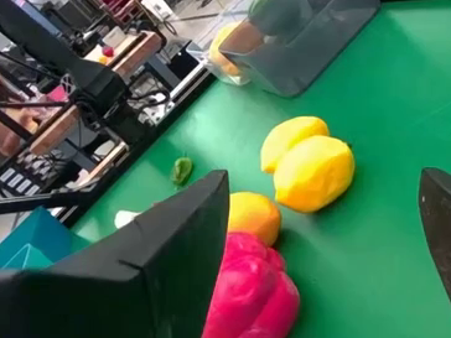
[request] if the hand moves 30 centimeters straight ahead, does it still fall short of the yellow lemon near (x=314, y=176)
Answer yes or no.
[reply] No.
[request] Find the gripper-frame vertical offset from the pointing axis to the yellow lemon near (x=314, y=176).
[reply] 9.3 centimeters down.
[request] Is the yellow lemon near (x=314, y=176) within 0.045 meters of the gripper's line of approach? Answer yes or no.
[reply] No.
